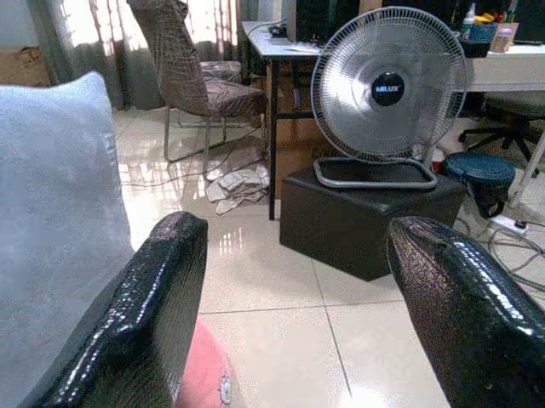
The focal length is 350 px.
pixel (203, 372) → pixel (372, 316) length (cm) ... 53.2
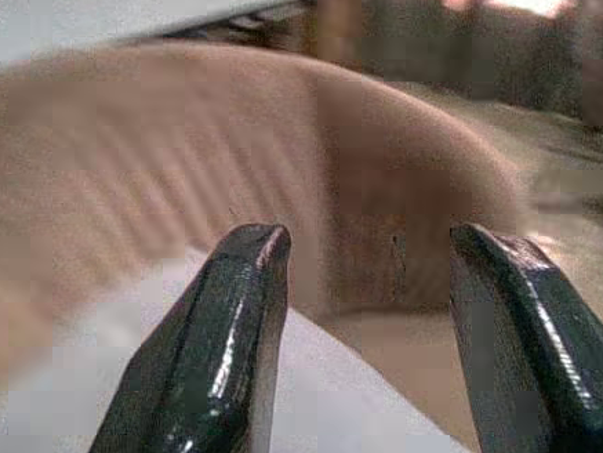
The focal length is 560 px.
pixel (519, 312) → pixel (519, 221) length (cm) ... 63.7
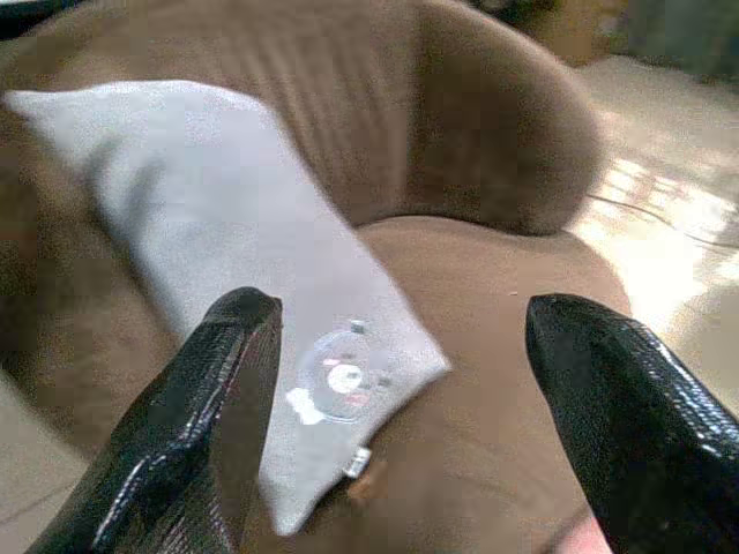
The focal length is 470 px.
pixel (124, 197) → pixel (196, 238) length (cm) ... 7.5
